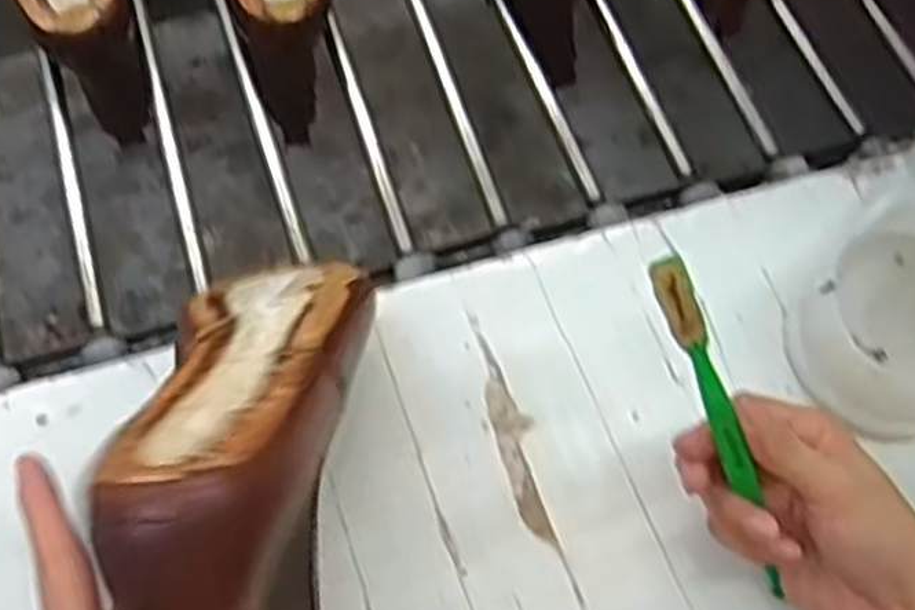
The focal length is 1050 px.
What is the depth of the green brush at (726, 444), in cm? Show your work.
Opposite edges: (659, 258), (783, 598)
True size across the line of sight ~ 15.3 cm
Apparent size = sqrt((783 - 659)**2 + (598 - 258)**2) = 362 px
Distance from the camera = focal length * true size / apparent size = 1050 * 15.3 / 362 = 44.4 cm
